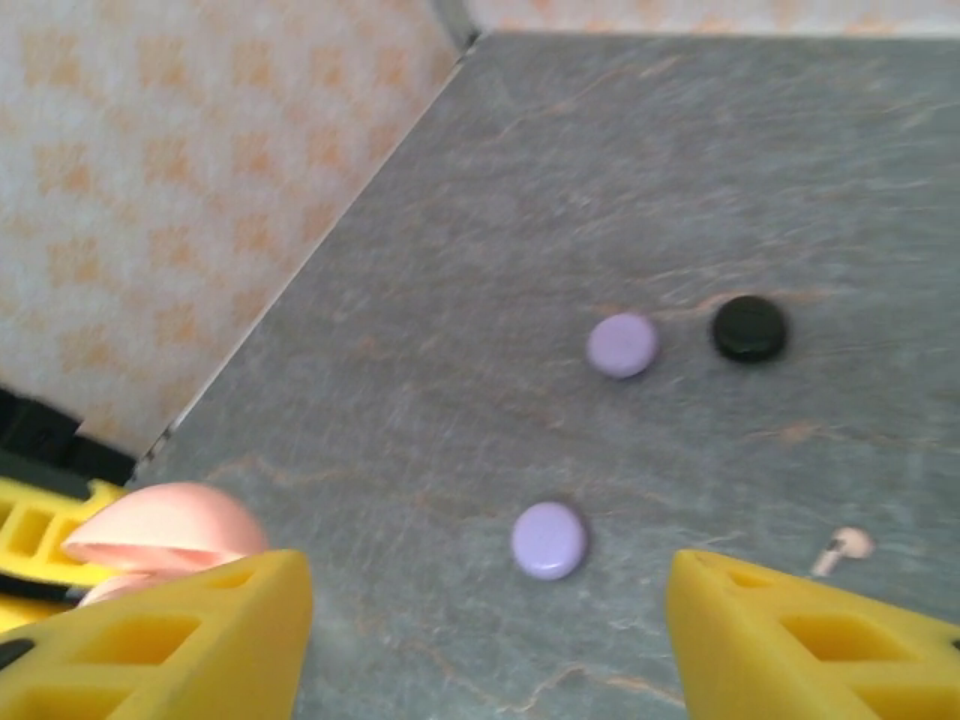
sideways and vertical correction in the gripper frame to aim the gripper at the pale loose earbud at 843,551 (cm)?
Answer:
The in-plane displacement from the gripper axis to the pale loose earbud at 843,551 amounts to 19.5 cm to the right and 16.3 cm down.
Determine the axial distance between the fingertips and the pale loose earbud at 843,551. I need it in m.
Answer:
Along where the gripper points, the separation between its tips and the pale loose earbud at 843,551 is 0.170 m.
